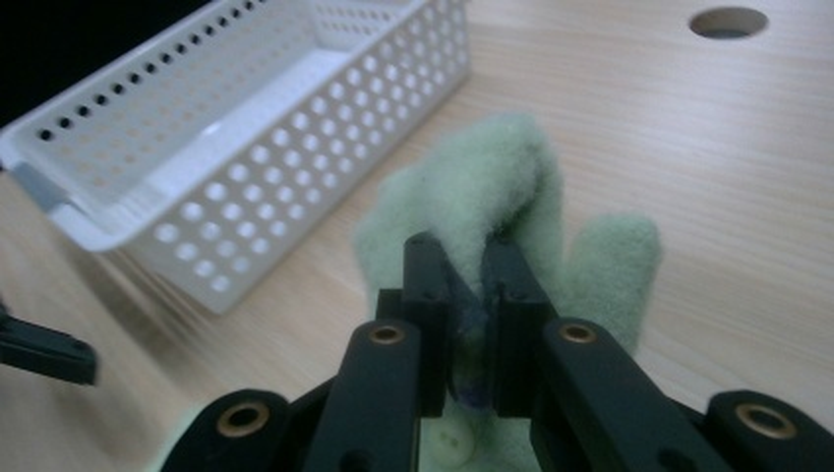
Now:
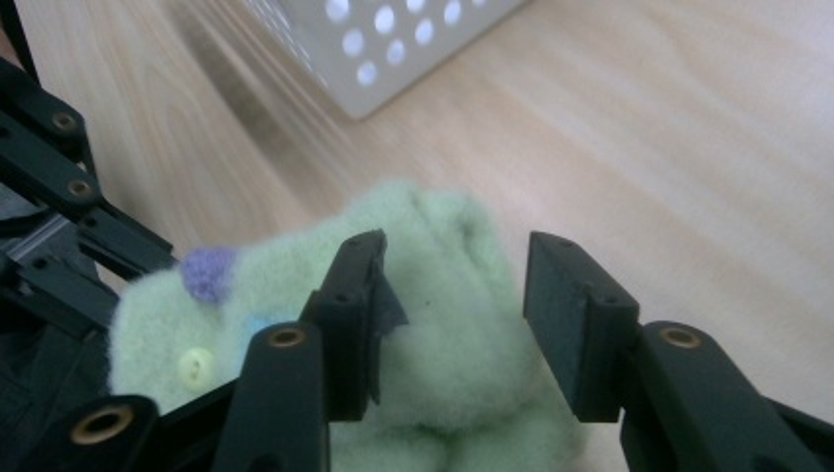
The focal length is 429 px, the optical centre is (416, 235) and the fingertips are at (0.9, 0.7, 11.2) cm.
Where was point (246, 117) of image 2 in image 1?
[132, 326]
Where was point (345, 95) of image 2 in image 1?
[207, 300]
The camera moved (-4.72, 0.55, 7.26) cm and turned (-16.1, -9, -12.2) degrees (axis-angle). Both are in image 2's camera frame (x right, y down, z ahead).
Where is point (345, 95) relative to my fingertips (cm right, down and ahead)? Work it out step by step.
In image 1: (207, 300)
Lens distortion: small
Corrected for the turn = (207, 300) rotated by (16.1, 9, 12.2) degrees = (287, 142)
Disparity in x = 287 - 345 = -58 px
Pixels from centre = 287 - 416 = -129 px
Depth = (focal length * move right - pixels from centre * move ahead) / disparity = (429 * (-4.72) - (-129) * 7.26) / (-58) = (-2024.88 - (-936.54)) / (-58) = -1088.34 / (-58) = 18.8 cm
Right of the camera = (x - centre x) * depth / focal length = (345 - 416) * 18.8 / 429 = -3.1 cm
Down from the camera = (y - centre y) * depth / focal length = (95 - 235) * 18.8 / 429 = -6.1 cm
Offset = (right, down, depth) - fingertips = (-3.1, -6.1, 18.8) - (0.9, 0.7, 11.2) = (-4.0, -6.8, 7.6) cm
Between the fingers? no
